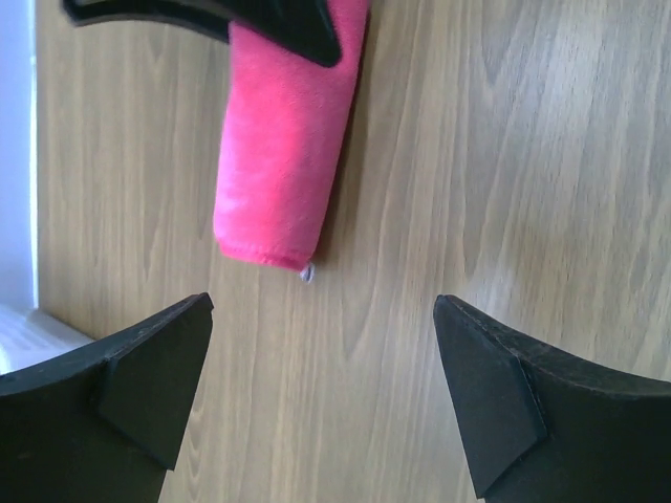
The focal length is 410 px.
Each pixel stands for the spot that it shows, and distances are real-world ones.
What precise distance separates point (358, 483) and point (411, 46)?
0.881ft

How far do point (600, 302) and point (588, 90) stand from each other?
95 millimetres

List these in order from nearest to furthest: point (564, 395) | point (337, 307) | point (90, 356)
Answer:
1. point (564, 395)
2. point (90, 356)
3. point (337, 307)

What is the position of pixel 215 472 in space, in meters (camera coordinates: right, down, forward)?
(-0.105, 0.183, 0.346)

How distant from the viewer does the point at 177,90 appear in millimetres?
333

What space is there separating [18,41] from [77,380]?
56.8cm

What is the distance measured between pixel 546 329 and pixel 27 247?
0.59m

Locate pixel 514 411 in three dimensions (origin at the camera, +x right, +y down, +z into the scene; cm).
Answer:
(3.6, 3.2, 8.4)

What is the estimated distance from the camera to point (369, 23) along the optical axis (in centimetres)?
23.6

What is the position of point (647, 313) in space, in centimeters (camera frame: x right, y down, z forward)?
(13.4, 2.4, 17.6)

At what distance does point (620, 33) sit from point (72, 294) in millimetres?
528

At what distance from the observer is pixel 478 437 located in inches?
4.15

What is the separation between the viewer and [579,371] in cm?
7.6

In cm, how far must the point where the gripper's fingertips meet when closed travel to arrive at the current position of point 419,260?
9.8

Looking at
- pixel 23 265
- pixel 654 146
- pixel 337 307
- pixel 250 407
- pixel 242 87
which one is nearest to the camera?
pixel 654 146

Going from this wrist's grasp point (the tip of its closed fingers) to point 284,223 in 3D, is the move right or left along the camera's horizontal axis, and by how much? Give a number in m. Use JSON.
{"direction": "left", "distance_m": 0.023}

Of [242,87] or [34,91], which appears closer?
[242,87]

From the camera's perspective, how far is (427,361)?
23.4 centimetres

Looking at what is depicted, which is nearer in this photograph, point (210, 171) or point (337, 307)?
point (337, 307)

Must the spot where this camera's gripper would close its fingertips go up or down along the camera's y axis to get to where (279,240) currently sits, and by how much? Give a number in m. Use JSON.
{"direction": "up", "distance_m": 0.025}

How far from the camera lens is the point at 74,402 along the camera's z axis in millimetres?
73

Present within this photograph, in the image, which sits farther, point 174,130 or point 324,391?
point 174,130

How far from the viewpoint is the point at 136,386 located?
9.5 cm

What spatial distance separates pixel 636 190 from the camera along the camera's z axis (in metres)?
0.17

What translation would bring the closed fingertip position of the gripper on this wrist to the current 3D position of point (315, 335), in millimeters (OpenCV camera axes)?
(-10, 37, 127)

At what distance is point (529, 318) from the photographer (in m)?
0.20

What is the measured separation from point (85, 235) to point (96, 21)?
300 mm
